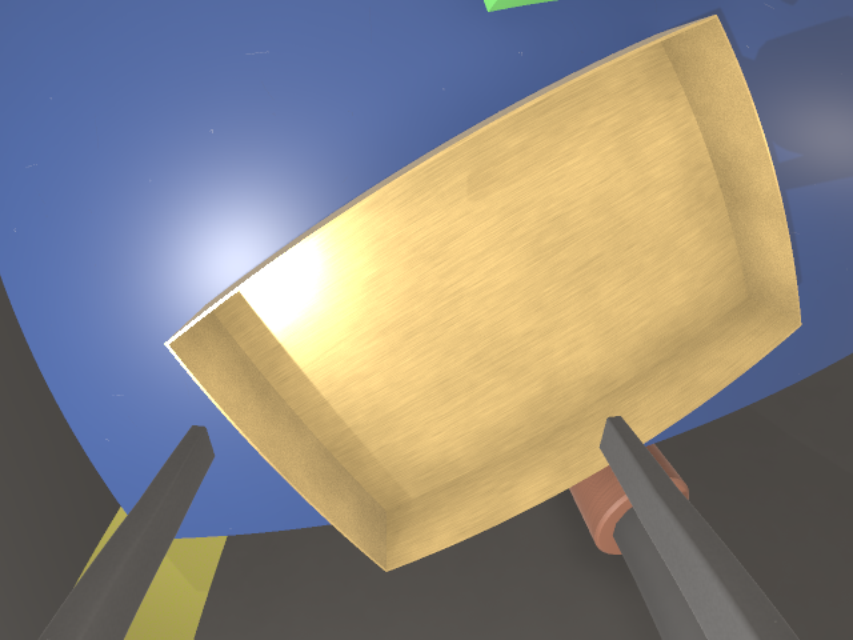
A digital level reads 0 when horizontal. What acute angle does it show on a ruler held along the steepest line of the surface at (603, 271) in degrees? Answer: about 0 degrees
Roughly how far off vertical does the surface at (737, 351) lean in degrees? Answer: about 0 degrees
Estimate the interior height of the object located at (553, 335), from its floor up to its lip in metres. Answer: about 0.054m
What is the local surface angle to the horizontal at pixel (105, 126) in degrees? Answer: about 0 degrees
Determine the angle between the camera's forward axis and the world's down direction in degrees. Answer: about 22 degrees
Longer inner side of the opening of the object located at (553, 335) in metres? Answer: about 0.305m
